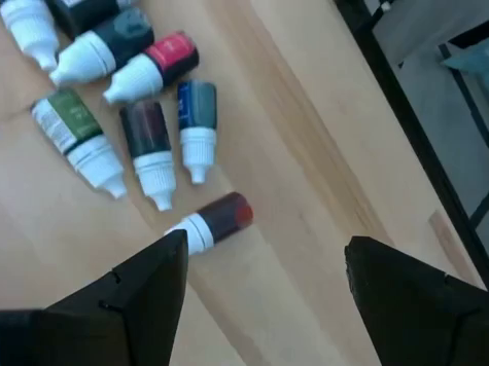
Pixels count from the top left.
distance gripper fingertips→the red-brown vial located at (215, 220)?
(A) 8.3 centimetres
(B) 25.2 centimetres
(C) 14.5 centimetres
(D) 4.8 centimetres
D
